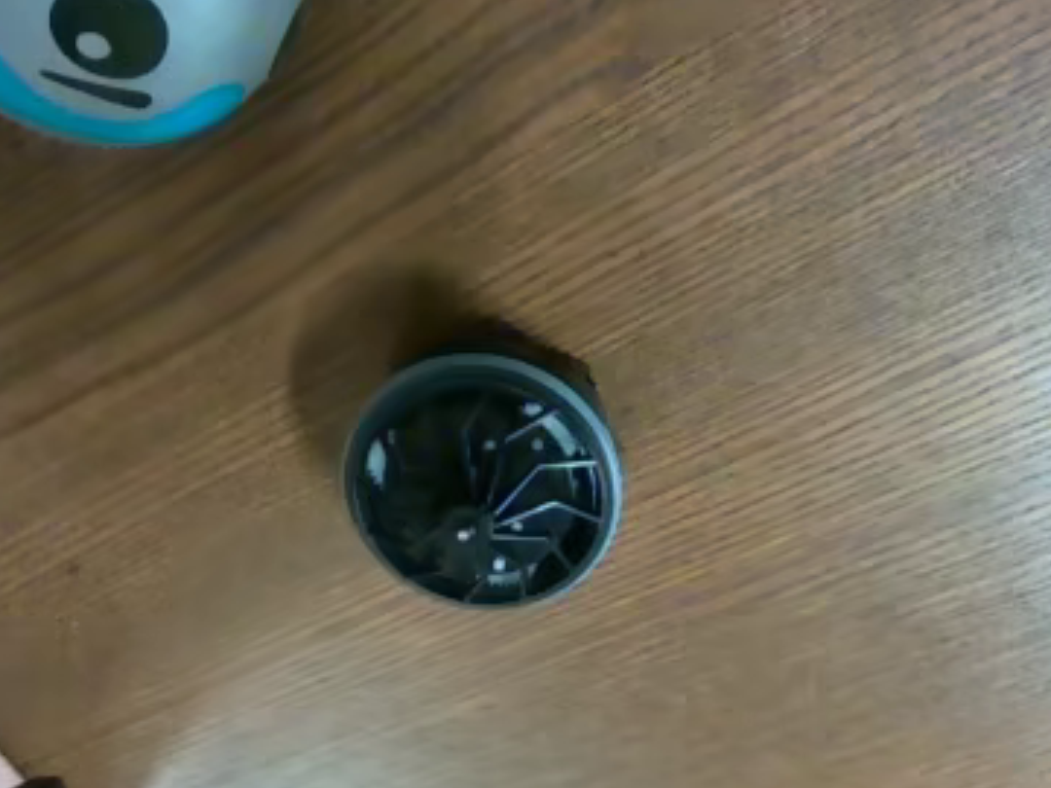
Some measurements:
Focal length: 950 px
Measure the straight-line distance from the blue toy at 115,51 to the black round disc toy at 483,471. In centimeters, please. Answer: 9
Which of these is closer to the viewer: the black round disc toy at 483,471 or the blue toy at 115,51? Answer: blue toy
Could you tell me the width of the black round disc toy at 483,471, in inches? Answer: 2
